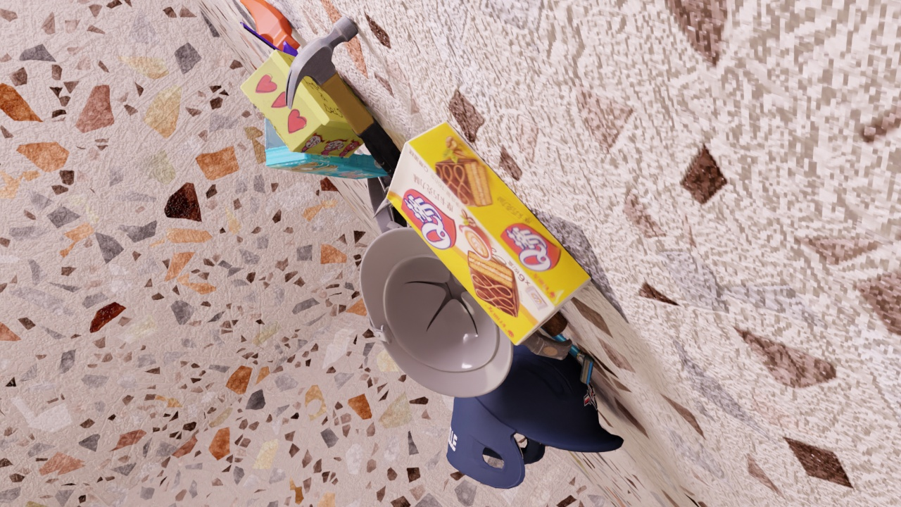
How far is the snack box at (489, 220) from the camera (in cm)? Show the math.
Edge pixels: (403, 145), (556, 312)
Real size parallel to the image plane ≈ 24.4 cm
Apparent size = sqrt((556 - 403)^2 + (312 - 145)^2) = 226 px
Focal length ≈ 650 px
Distance = focal length * real size / apparent size = 650 * 24.4 / 226 = 70.2 cm
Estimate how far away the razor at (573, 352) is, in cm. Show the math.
Edge pixels: (557, 334), (590, 384)
Real size parallel to the image plane ≈ 8.9 cm
Apparent size = sqrt((590 - 557)^2 + (384 - 334)^2) = 60 px
Distance = focal length * real size / apparent size = 650 * 8.9 / 60 = 96.4 cm
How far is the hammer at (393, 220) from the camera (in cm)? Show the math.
Edge pixels: (373, 208), (563, 330)
Real size parallel to the image plane ≈ 31.3 cm
Apparent size = sqrt((563 - 373)^2 + (330 - 208)^2) = 226 px
Distance = focal length * real size / apparent size = 650 * 31.3 / 226 = 90.0 cm
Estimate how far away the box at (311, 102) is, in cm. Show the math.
Edge pixels: (269, 56), (349, 156)
Real size parallel to the image plane ≈ 18.5 cm
Apparent size = sqrt((349 - 269)^2 + (156 - 56)^2) = 128 px
Distance = focal length * real size / apparent size = 650 * 18.5 / 128 = 93.9 cm
